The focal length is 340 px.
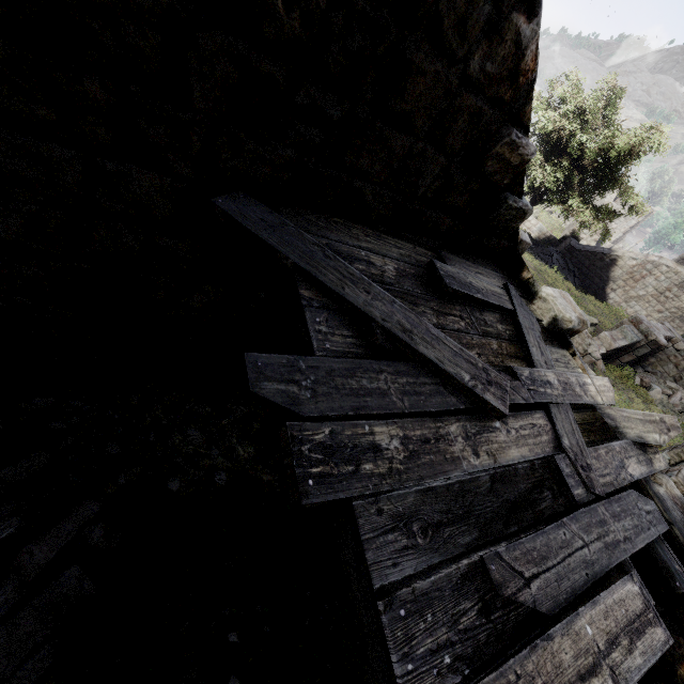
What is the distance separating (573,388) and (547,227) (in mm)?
39548

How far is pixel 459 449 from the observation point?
2223 millimetres

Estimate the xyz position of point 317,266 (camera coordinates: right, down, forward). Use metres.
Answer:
(-0.17, -0.53, 2.41)

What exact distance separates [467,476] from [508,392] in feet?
2.62

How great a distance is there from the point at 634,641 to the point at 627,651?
0.10 meters

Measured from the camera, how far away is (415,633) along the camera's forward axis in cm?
145

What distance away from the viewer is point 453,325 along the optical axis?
3.17m

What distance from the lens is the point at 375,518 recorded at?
64.9 inches

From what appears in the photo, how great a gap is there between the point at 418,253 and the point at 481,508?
2514 millimetres

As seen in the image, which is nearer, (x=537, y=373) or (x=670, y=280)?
(x=537, y=373)

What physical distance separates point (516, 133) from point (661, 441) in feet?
12.1

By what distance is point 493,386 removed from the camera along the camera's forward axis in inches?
101

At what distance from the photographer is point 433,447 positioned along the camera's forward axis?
2.11 meters

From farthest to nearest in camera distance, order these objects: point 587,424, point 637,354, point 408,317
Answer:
point 637,354 > point 587,424 > point 408,317

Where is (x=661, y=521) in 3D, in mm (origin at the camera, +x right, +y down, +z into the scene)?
(2864, 1607, 3070)

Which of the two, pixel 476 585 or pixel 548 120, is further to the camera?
pixel 548 120

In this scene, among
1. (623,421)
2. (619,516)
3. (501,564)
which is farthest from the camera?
(623,421)

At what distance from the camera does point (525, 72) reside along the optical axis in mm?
2639

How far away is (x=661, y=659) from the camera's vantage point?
3312 millimetres

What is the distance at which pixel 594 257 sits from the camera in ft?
87.2

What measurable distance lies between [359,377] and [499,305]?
248 centimetres

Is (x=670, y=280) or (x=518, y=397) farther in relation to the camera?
(x=670, y=280)

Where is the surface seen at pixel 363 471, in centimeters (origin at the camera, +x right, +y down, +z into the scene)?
(11, 66, 175)
